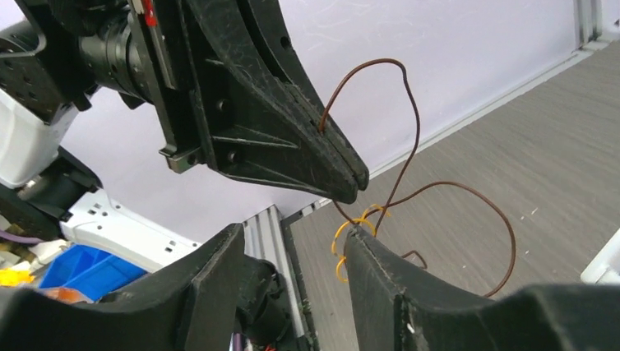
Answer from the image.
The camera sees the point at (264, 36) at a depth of 169 mm.
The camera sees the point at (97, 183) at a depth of 442 mm.
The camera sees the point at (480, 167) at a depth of 578 mm.
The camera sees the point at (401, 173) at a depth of 658 mm.
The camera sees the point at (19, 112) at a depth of 291 mm.
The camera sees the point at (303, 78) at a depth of 177 mm.
